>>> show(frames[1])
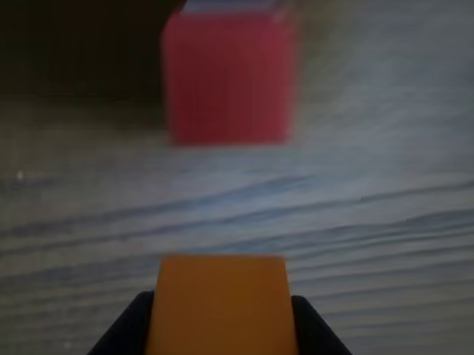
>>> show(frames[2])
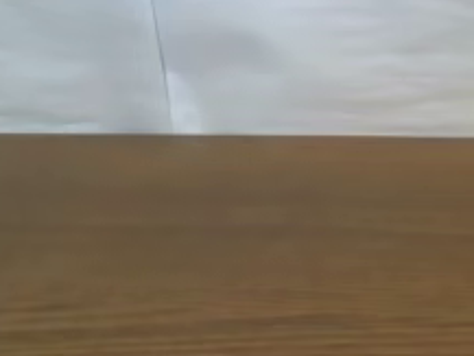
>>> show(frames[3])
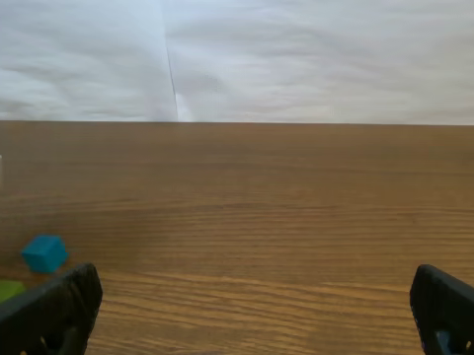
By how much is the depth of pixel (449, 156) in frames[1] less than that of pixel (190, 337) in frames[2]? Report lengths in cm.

24.0 centimetres

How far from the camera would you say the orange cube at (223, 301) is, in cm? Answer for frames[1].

8.5 centimetres

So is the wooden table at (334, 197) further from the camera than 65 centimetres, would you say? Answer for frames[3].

no

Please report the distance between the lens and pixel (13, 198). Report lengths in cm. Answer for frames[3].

46.0 centimetres

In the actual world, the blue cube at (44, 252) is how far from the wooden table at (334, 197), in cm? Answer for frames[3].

33.4 centimetres

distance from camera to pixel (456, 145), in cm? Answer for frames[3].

50.9 centimetres

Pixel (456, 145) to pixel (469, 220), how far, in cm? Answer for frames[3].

20.1 centimetres

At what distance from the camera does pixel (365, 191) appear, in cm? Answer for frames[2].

53.8 centimetres

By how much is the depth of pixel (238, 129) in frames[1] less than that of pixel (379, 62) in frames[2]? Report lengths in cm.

50.4 centimetres

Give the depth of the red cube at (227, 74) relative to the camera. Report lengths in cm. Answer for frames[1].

9.1 centimetres

